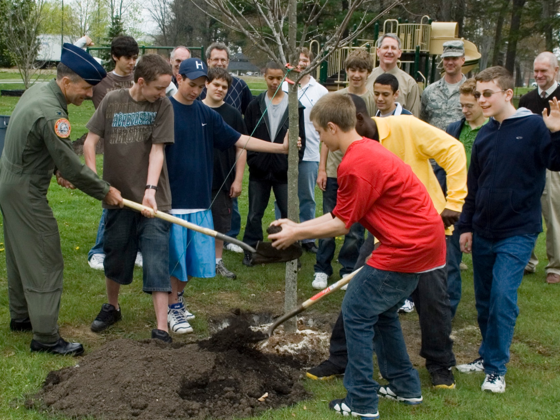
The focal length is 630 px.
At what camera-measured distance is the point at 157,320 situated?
504 cm

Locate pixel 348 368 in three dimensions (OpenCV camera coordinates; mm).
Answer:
(424, 982, 3881)

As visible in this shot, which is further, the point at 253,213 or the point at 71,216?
the point at 71,216

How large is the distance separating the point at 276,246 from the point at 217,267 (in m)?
3.27

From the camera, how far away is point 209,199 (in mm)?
5386

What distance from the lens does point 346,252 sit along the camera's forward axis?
6648mm

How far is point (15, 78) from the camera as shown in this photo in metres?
50.0

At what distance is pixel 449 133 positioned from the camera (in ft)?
18.9

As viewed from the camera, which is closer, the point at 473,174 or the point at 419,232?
the point at 419,232

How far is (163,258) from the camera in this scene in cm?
499

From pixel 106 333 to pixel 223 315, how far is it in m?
1.09

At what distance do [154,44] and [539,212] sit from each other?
143 ft

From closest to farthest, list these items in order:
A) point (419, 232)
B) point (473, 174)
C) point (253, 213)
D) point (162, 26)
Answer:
point (419, 232)
point (473, 174)
point (253, 213)
point (162, 26)

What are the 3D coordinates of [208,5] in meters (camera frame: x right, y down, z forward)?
(-0.60, -1.70, 5.20)

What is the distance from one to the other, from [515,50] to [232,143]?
24.3m

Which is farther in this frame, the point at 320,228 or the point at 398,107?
the point at 398,107

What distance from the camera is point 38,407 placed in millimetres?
3805

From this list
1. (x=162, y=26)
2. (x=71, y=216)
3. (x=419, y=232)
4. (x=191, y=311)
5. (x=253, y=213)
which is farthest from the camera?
(x=162, y=26)

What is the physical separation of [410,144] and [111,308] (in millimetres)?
2856

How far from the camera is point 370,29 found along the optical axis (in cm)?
2914

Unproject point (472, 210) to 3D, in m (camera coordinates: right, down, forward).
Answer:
(1.45, 0.01, 4.72)

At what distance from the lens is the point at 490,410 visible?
157 inches

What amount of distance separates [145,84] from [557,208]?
5085 mm
